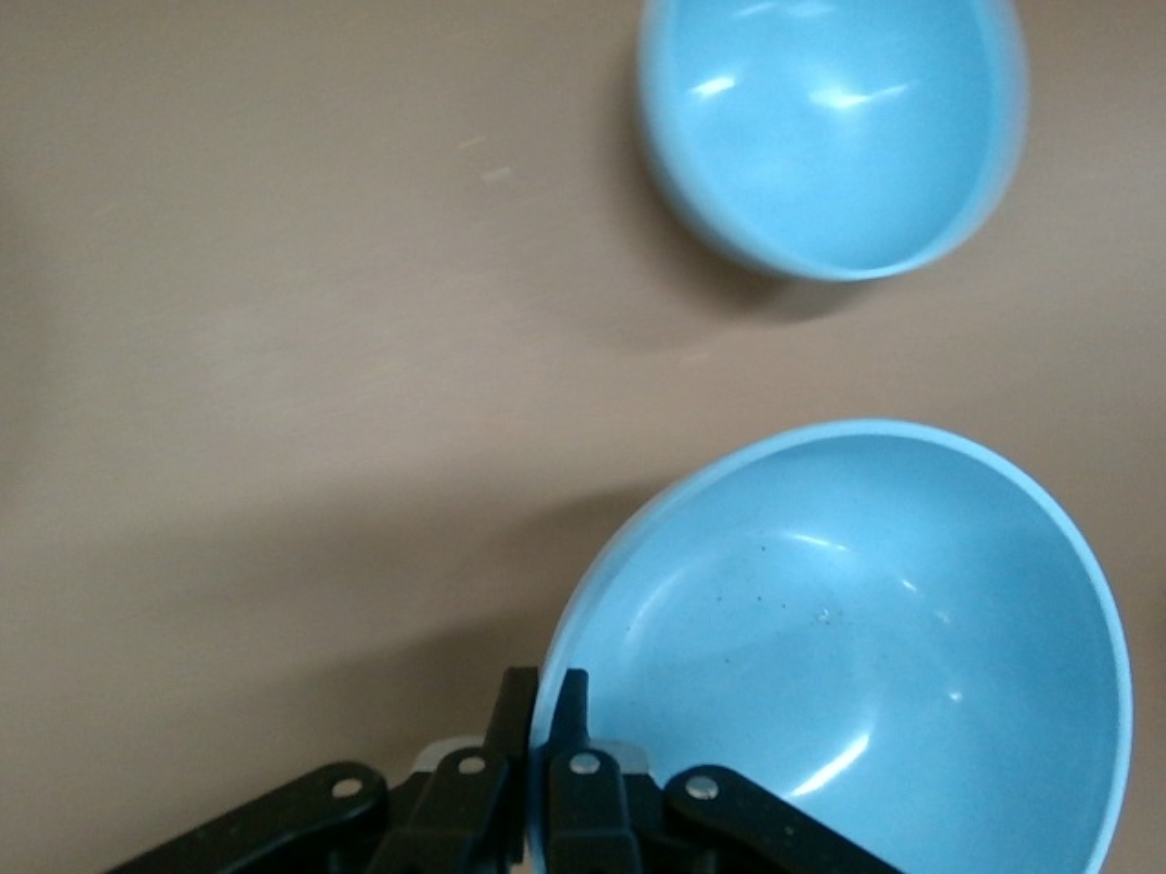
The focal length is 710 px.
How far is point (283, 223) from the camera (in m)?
0.24
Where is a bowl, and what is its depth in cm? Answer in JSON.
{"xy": [860, 618], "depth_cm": 17.6}
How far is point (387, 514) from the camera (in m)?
0.25
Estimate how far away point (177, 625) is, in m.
0.24
